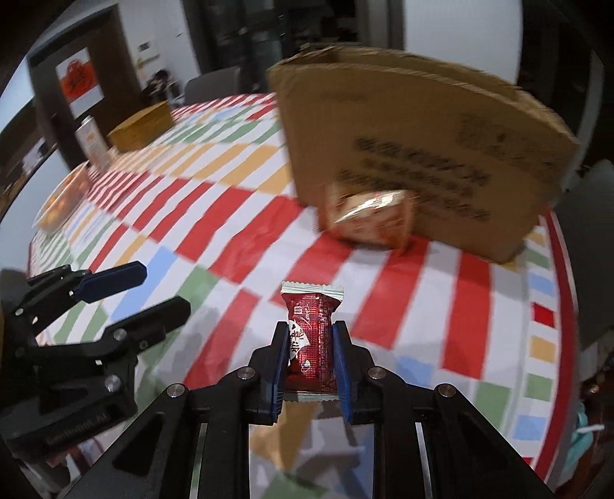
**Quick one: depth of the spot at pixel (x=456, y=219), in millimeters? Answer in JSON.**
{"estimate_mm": 170}

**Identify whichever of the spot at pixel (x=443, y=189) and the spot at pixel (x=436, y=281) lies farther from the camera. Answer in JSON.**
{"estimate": "spot at pixel (x=436, y=281)"}

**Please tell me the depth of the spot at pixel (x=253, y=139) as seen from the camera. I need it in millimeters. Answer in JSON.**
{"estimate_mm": 374}

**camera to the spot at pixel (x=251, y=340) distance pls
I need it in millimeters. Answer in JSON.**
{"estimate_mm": 172}

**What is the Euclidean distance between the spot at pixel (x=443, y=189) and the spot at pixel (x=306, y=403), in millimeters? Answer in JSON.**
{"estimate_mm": 185}

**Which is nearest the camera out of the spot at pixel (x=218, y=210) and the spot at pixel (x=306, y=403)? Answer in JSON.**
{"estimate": "spot at pixel (x=306, y=403)"}

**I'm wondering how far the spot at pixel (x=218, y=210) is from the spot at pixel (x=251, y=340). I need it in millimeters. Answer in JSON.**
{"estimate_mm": 168}

